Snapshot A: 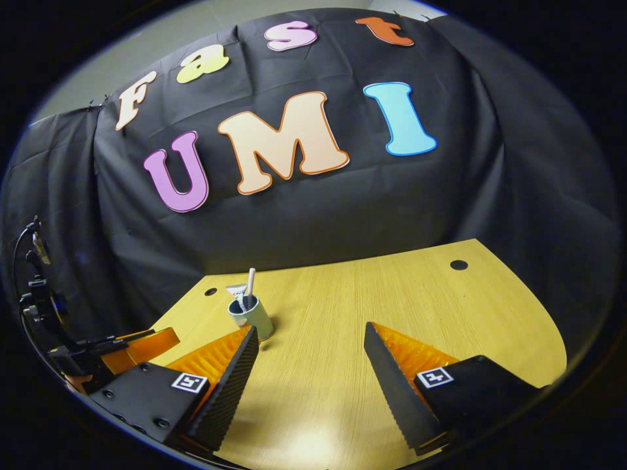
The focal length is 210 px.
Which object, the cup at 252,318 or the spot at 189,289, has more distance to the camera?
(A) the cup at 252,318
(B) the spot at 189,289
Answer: (B) the spot at 189,289
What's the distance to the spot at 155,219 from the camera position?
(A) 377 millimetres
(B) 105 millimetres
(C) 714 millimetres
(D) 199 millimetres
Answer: (C) 714 millimetres
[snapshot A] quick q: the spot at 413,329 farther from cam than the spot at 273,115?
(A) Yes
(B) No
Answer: (B) No
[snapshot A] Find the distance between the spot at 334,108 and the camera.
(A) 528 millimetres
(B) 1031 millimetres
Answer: (A) 528 millimetres
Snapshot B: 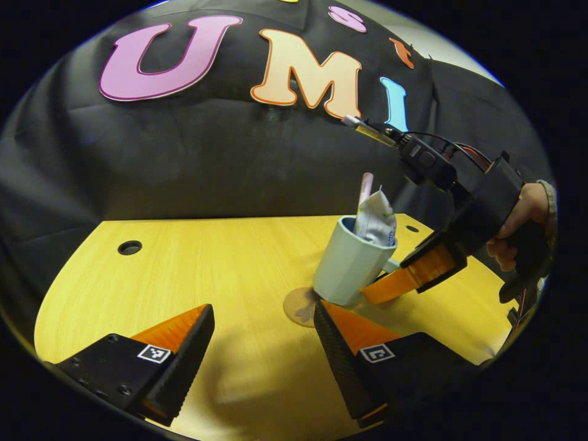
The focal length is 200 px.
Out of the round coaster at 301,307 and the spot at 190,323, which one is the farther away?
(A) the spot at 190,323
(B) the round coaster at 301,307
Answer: (B) the round coaster at 301,307
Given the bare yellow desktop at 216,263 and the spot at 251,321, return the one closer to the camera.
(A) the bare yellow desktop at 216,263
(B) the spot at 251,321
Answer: (B) the spot at 251,321
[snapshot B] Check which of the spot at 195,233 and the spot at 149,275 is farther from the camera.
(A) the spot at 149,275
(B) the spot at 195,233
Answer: (B) the spot at 195,233
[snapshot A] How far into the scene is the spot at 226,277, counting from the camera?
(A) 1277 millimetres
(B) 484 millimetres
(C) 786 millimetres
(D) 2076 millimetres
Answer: (C) 786 millimetres
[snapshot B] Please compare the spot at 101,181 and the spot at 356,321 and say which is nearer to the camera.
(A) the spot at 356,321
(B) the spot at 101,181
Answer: (A) the spot at 356,321
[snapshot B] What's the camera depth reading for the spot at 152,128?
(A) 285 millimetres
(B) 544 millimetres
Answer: (A) 285 millimetres
